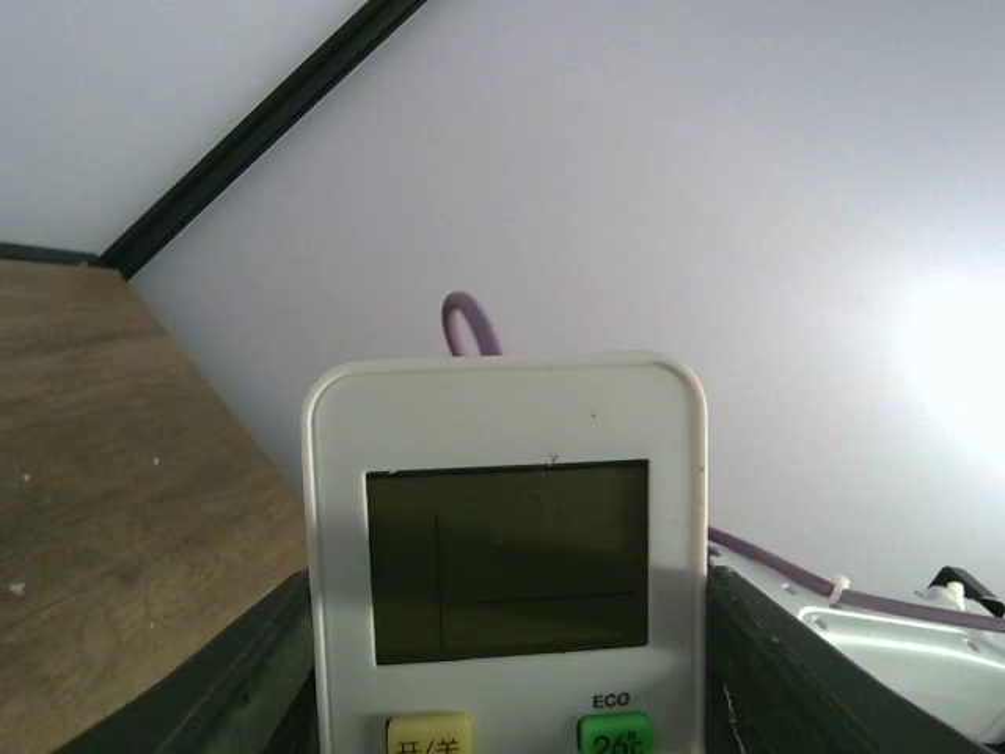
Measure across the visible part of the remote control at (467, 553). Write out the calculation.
Real size ≈ 5.4 cm
Edges: (310, 553), (705, 553)
Size in the image = 705 - 310 = 395 px
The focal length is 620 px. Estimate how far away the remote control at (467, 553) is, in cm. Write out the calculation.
Distance = focal length * real size / size in the image = 620 * 5.4 / 395 = 8.5 cm
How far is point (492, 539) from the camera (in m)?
0.082
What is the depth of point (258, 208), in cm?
71.4
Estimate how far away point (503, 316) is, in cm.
69.8
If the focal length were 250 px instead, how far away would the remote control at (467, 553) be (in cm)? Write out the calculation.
Distance = focal length * real size / size in the image = 250 * 5.4 / 395 = 3.4 cm
